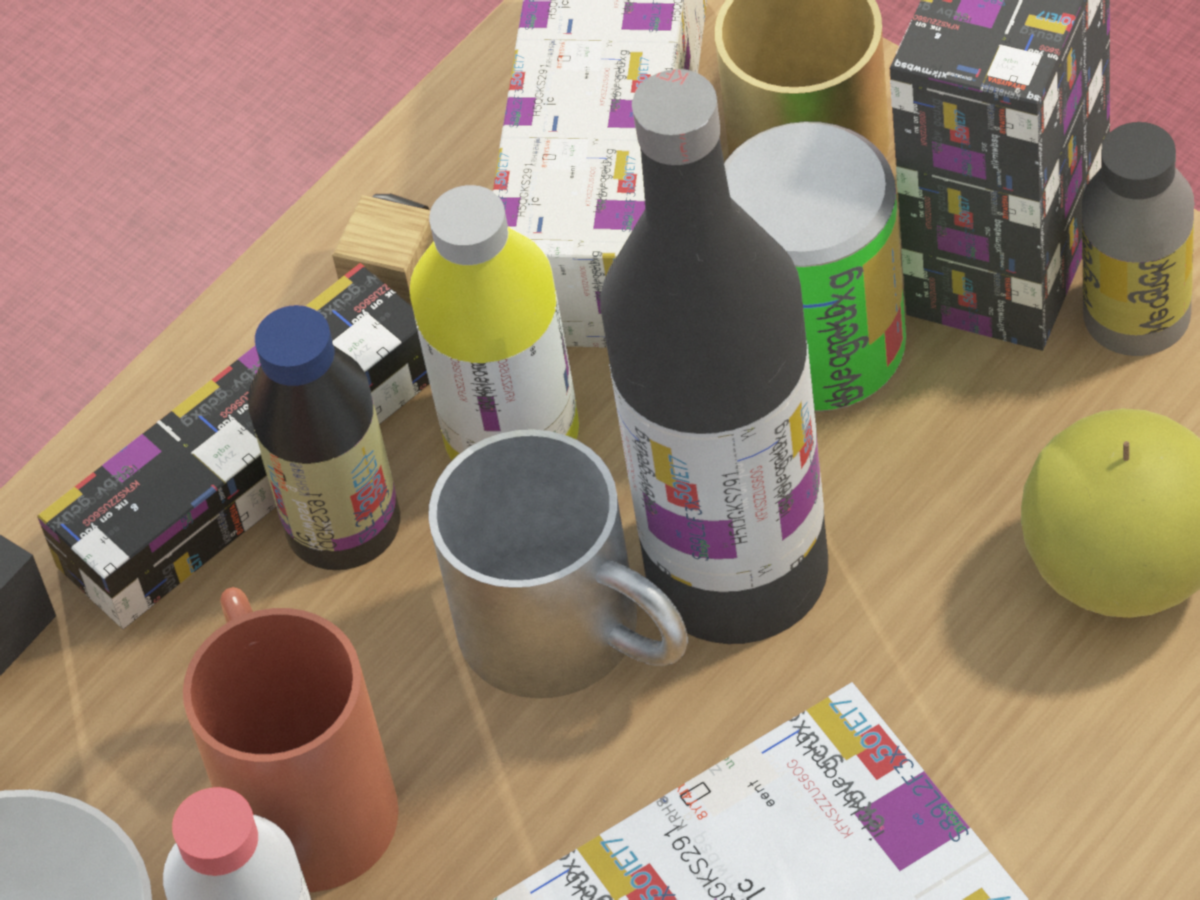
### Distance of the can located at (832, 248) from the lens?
around 1.66 m

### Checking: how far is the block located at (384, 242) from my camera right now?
around 1.78 m

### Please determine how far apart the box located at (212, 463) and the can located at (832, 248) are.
around 0.27 m

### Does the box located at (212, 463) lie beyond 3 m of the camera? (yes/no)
no

